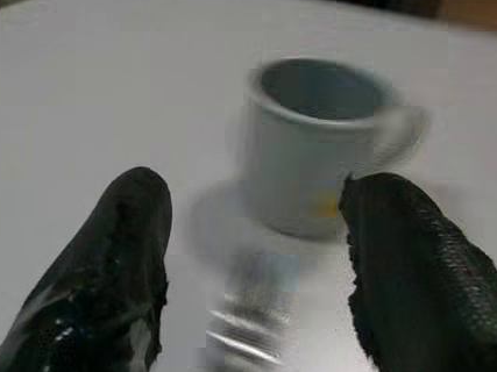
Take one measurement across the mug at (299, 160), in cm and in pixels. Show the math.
True span ≈ 10.6 cm
Endpoints: (260, 221), (359, 71)
Span in pixels = √((359 − 260)² + (221 − 71)²) = 180 px
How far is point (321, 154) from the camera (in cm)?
23.3
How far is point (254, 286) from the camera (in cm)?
25.2
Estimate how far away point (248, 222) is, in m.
0.29
